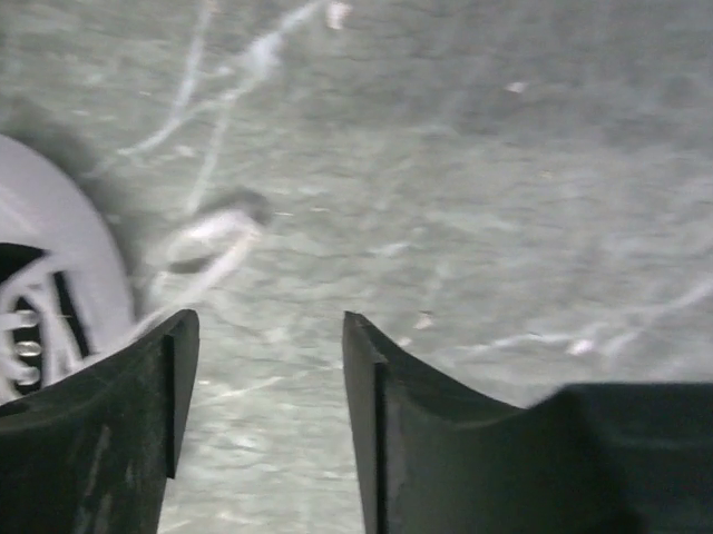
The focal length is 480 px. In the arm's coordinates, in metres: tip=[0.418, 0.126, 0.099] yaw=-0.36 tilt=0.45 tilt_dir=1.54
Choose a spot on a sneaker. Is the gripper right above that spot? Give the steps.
Sneaker: at (21, 288)
Spot straight below the gripper: (307, 223)
Gap right in the picture ≈ -0.123 m
Gap up in the picture ≈ -0.021 m
Picture right, in the arm's axes = (cos(yaw), sin(yaw)) = (cos(-0.36), sin(-0.36)) = (0.936, -0.352)
Picture up, in the arm's axes = (-sin(yaw), cos(yaw)) = (0.352, 0.936)
Move = gap right × picture right + gap up × picture up = -0.123 × (0.936, -0.352) + (-0.021) × (0.352, 0.936) = (-0.123, 0.024) m
Goal = tip + move = (0.418, 0.126) + (-0.123, 0.024) = (0.295, 0.150) m
Distance to move = √((-0.123)² + 0.024²) = 0.125 m
Lined up (within 0.02 m)? 0.125 ≥ 0.02, so no
